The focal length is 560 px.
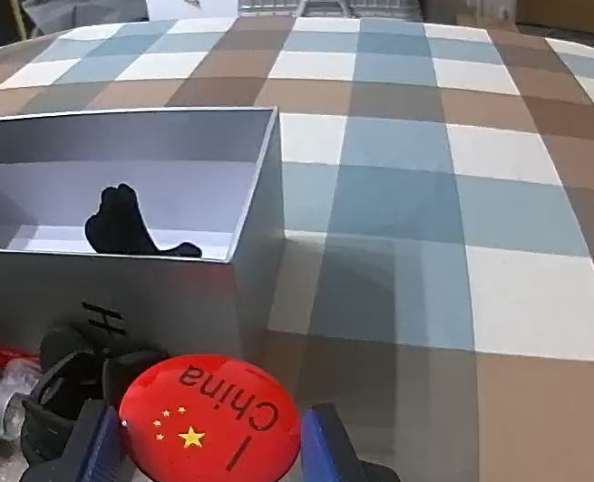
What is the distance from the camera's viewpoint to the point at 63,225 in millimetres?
258

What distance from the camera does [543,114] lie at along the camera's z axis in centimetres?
35.9

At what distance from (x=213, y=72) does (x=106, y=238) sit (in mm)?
304

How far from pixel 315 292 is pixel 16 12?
2078mm

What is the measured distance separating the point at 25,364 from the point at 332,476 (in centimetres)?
13.0

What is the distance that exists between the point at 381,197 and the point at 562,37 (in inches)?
78.95

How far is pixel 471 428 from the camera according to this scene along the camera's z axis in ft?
0.56

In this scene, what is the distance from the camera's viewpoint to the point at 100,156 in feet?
0.77

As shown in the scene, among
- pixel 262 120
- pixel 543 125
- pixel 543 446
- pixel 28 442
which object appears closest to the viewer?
pixel 28 442

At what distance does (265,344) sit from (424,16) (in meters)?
1.54

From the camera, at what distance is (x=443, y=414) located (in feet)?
0.58

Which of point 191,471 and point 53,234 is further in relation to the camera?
point 53,234

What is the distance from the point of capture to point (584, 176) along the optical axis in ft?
0.97

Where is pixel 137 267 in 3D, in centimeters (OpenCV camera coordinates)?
(-4.2, 0.7, 14.4)

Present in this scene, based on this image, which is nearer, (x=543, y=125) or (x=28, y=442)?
(x=28, y=442)

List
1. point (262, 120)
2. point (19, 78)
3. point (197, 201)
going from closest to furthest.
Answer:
point (262, 120)
point (197, 201)
point (19, 78)

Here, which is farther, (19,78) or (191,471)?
(19,78)

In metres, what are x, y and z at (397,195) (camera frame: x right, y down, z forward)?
(0.051, -0.023, 0.280)

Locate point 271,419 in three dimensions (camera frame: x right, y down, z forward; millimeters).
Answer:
(-5, 39, 119)

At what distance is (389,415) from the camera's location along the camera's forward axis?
0.581 feet

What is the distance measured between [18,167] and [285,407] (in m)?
0.19

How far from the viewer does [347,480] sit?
3.45 inches

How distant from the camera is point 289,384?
188mm
